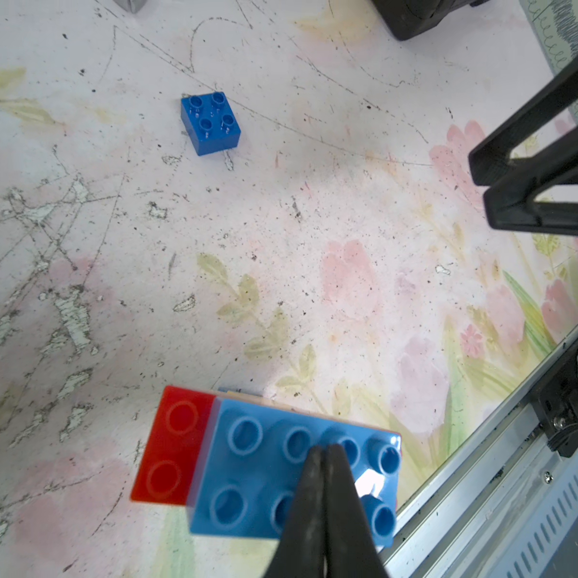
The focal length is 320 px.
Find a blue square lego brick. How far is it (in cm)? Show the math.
Location: (208, 117)
Edges: (186, 130), (233, 113)
Span in the image = sqrt((233 - 186)^2 + (130 - 113)^2) = 50 px
Real span: about 3.5 cm
Distance from the camera = focal length * real span / span in the image = 320 * 3.5 / 50 = 22.4 cm
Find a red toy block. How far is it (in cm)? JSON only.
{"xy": [179, 424], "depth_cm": 10.5}
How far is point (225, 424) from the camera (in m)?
0.090
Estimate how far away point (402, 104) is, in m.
0.338
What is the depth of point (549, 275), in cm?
38.6
